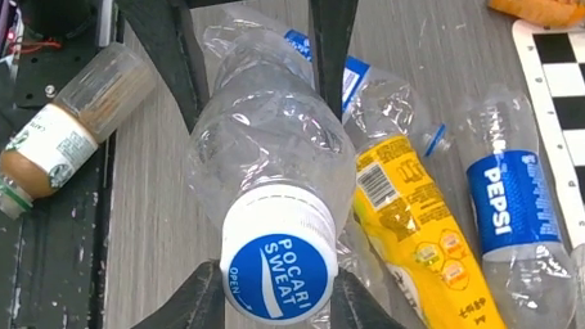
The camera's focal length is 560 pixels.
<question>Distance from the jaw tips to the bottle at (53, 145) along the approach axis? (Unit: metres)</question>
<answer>Roughly 0.239 m.</answer>
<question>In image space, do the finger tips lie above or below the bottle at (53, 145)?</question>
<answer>Below.</answer>
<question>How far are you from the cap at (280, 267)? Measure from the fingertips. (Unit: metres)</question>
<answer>Roughly 0.014 m.</answer>
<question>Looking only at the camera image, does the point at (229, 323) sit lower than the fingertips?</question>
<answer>Yes.</answer>
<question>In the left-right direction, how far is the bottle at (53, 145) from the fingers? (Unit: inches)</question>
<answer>Left 7.3 in.</answer>
